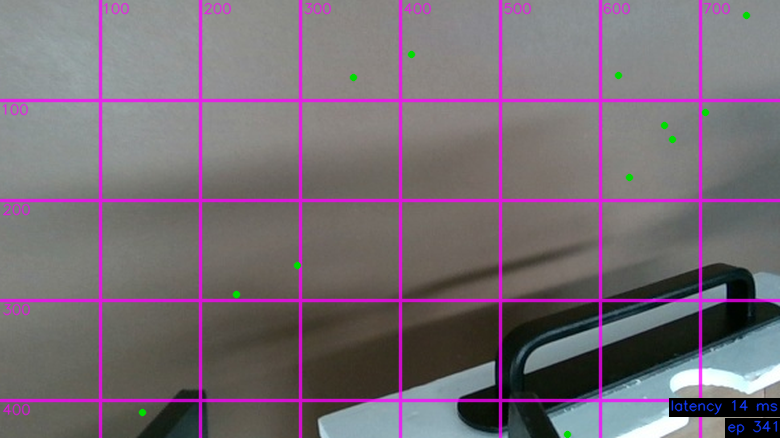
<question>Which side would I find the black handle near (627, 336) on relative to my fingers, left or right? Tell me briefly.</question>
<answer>Right, as far as I can tell.</answer>
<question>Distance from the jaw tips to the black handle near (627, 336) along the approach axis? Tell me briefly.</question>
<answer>Approx. 0.102m.</answer>
